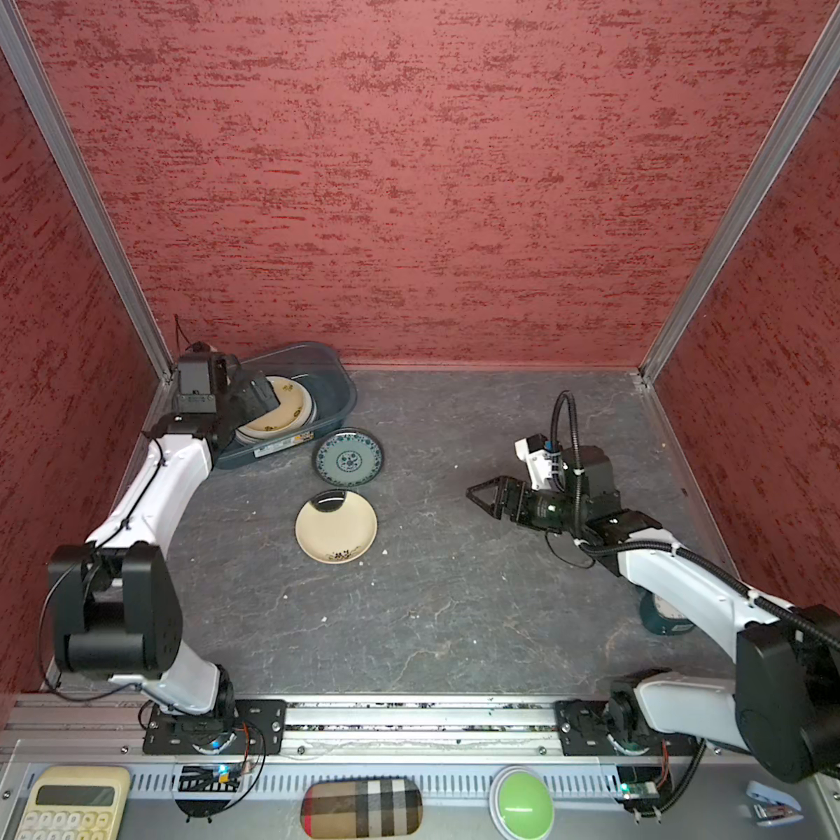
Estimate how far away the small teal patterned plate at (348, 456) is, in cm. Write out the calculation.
True size ≈ 15.1 cm
Opposite edges: (317, 441), (379, 472)
Size in the image = √((379 − 317)² + (472 − 441)²) = 69 px
Focal length ≈ 510 px
Distance = focal length × true size ÷ size in the image = 510 × 15.1 ÷ 69 = 111.6 cm
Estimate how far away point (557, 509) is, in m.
0.741
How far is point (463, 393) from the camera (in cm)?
120.0
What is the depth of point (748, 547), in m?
0.947
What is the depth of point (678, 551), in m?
0.562
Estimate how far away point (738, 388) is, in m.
0.986
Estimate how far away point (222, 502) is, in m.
1.005
